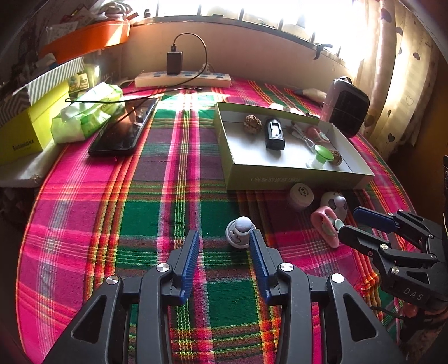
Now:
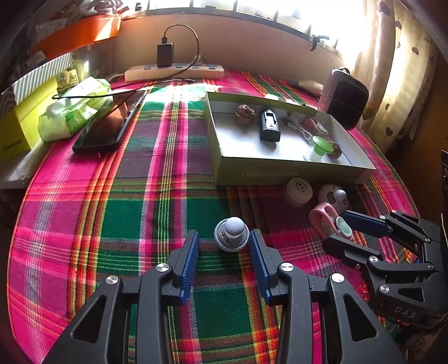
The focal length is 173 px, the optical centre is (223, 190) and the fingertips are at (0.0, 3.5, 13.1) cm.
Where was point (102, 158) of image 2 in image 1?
[118, 162]
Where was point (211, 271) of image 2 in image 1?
[222, 266]
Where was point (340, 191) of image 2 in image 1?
[340, 198]
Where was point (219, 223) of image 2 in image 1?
[230, 222]
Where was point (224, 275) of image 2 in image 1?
[234, 269]
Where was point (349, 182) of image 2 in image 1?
[348, 187]
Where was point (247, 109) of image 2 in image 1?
[255, 119]
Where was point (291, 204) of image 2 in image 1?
[294, 207]
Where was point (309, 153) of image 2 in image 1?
[311, 160]
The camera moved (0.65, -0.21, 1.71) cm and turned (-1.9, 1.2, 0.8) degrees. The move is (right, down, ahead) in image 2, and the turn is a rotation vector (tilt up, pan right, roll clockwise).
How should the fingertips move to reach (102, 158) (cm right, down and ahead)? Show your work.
Same point in image 1: (118, 162)
Lens distortion: too large to triangulate
Depth by eye ≈ 16.0 cm
Right of the camera ≈ -13.9 cm
Down from the camera ≈ -3.6 cm
From the fingertips = (right, down, depth) - fingertips = (-13.9, -3.6, 16.0) - (0.0, 3.5, 13.1) = (-13.9, -7.1, 2.9) cm
Is that point where the fingertips would close? no
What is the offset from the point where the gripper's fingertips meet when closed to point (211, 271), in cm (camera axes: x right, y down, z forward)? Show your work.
Same point in image 1: (222, 266)
Lens distortion: too large to triangulate
Depth by eye ≈ 11.5 cm
Right of the camera ≈ -0.9 cm
Down from the camera ≈ 5.9 cm
From the fingertips = (right, down, depth) - fingertips = (-0.9, 5.9, 11.5) - (0.0, 3.5, 13.1) = (-0.9, 2.4, -1.6) cm
Is that point where the fingertips would close? no
